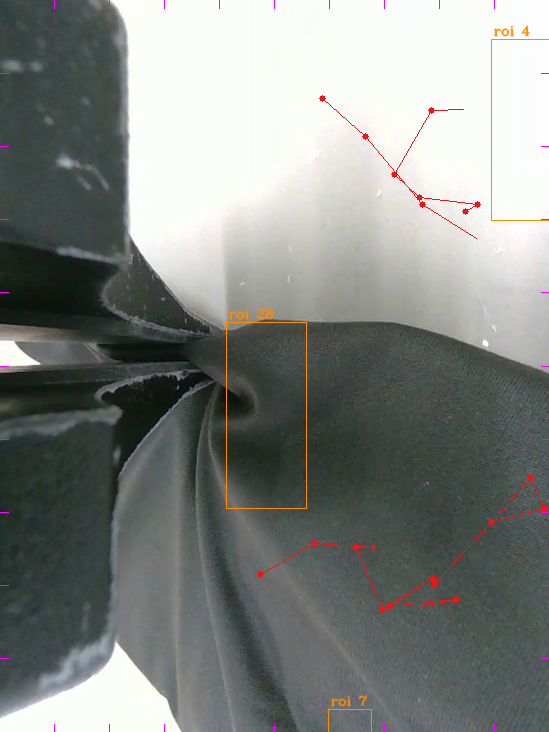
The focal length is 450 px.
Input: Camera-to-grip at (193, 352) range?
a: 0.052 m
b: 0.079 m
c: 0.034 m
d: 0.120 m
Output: d
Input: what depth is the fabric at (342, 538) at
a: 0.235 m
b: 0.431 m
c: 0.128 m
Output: c
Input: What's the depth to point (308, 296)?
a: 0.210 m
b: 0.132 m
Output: b
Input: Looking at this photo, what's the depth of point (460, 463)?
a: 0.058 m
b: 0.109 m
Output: b
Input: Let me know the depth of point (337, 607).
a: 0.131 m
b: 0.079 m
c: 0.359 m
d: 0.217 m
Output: a
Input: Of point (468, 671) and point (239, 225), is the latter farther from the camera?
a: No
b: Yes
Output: b
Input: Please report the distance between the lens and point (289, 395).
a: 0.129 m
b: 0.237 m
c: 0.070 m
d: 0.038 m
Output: a
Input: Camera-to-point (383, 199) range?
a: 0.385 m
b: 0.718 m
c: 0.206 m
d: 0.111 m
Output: d
